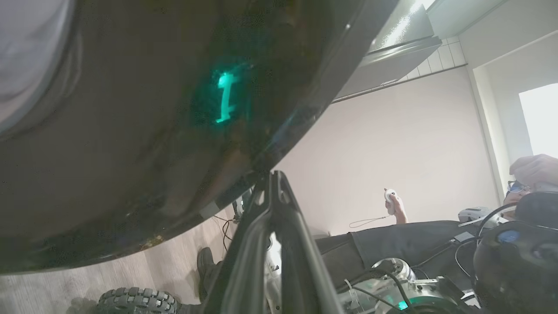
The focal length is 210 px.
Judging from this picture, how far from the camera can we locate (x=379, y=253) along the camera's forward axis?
0.786 m

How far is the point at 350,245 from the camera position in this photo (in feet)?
2.782

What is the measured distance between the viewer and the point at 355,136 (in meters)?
1.835
